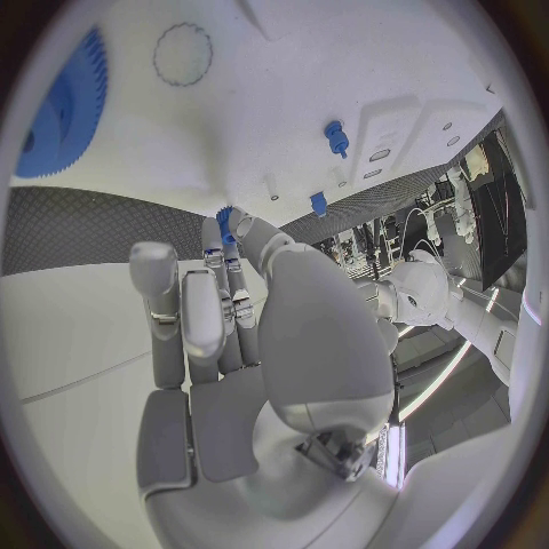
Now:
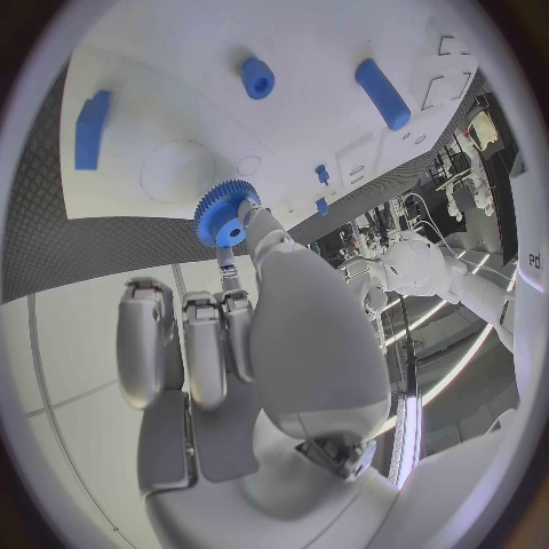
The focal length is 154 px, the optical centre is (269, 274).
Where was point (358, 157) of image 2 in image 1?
[391, 130]
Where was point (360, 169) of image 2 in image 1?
[384, 156]
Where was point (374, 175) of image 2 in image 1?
[389, 175]
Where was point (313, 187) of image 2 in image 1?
[316, 164]
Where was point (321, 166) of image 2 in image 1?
[341, 120]
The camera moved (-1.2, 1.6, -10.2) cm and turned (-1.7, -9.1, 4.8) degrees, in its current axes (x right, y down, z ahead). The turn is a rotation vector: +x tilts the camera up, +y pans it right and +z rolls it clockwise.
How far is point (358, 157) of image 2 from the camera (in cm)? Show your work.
Same point in image 1: (391, 130)
Lens distortion: too large to triangulate
Depth by eye ~ 16.9 cm
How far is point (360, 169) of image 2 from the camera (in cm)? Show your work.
Same point in image 1: (384, 156)
Lens distortion: too large to triangulate
Depth by eye ~ 20.0 cm
